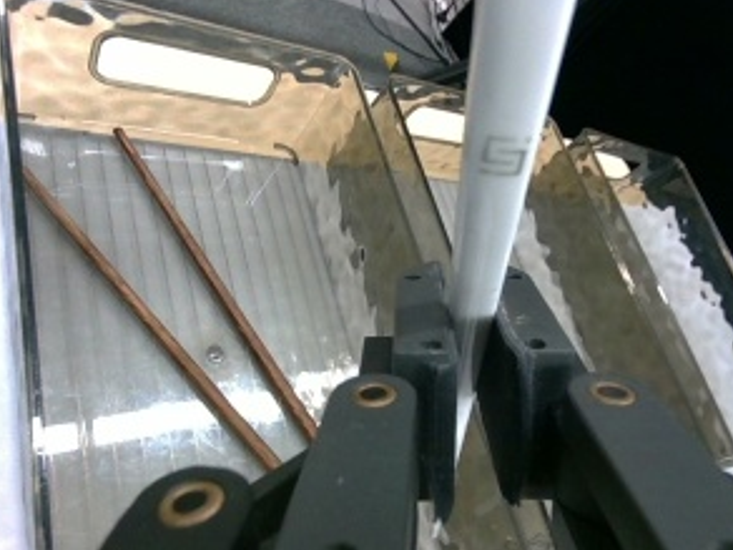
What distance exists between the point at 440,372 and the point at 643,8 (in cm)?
148.9

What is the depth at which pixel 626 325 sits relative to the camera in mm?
355

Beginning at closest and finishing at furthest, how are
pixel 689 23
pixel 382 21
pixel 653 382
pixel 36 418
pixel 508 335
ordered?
pixel 508 335
pixel 36 418
pixel 653 382
pixel 689 23
pixel 382 21

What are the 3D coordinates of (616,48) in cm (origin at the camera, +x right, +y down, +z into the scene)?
(62.7, -56.8, 130.6)

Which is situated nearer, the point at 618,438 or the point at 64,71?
the point at 618,438

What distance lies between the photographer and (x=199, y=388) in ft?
0.82

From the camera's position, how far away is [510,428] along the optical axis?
0.267 ft

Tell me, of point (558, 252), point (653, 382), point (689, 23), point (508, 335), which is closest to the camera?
point (508, 335)

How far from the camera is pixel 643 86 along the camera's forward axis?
1.25 m

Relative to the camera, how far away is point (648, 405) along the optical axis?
65mm

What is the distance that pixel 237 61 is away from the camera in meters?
0.27

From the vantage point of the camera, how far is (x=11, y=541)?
0.19 m

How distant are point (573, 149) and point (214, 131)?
0.27m

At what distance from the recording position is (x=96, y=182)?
0.886 ft

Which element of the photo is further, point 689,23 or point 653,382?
point 689,23

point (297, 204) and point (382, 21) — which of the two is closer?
point (297, 204)

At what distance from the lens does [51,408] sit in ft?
0.72

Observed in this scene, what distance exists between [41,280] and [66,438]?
0.07 meters

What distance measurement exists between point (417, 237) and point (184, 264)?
0.11 meters

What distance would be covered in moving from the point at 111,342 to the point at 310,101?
0.16 meters

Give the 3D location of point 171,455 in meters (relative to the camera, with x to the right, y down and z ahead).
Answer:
(-0.079, 0.074, 0.232)

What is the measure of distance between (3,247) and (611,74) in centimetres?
142.0

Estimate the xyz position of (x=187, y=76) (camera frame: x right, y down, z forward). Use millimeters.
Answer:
(-87, -97, 274)
